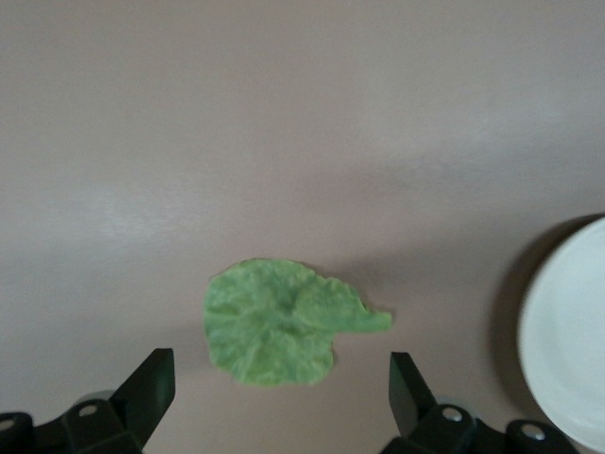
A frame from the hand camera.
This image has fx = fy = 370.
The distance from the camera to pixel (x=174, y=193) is 28.5 centimetres.
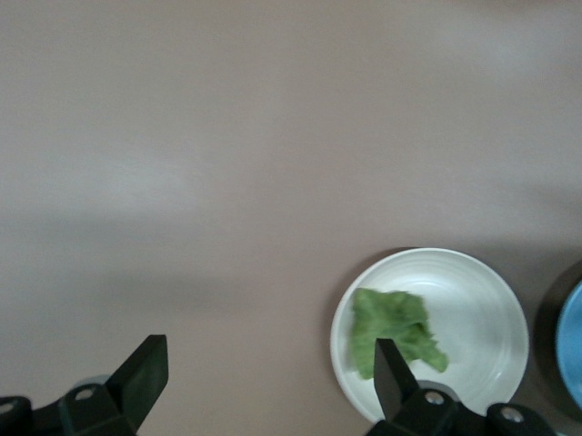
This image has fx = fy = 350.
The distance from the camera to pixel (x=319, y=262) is 38.7 centimetres.
